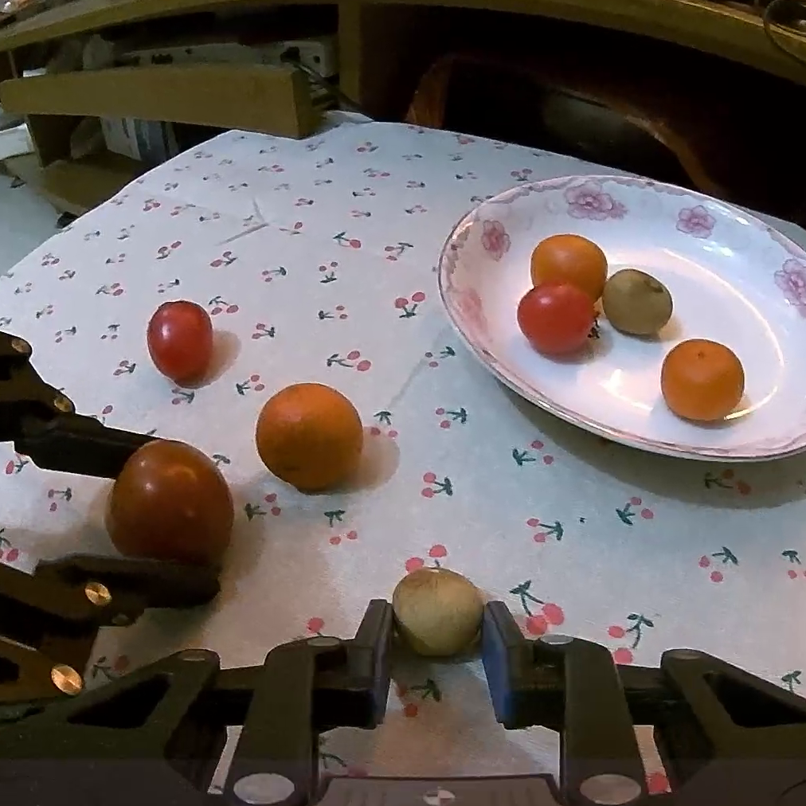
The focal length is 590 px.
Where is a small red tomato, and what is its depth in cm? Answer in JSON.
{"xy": [554, 315], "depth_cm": 21.3}
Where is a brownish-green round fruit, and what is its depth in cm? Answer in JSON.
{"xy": [638, 301], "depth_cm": 22.1}
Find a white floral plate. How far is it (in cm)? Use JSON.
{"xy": [740, 283], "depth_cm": 25.0}
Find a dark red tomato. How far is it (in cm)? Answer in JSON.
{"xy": [178, 337], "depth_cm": 22.1}
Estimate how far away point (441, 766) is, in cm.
14.5
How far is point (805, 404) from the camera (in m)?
0.195
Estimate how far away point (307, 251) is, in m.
0.289
